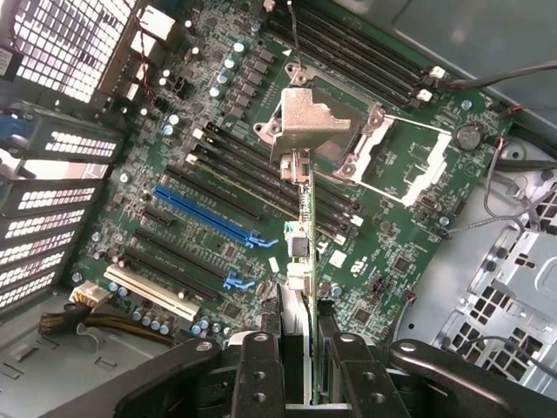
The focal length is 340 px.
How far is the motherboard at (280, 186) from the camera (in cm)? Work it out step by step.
Actual size ≈ 28.1 cm
Edges: (140, 110), (426, 265)
Size in the image = √((426 − 140)² + (265 − 110)²) = 325 px
Distance from the camera = focal length × actual size / size in the image = 340 × 28.1 / 325 = 29.4 cm
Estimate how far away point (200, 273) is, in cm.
30.6
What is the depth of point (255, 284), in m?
0.31
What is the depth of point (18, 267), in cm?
23.7
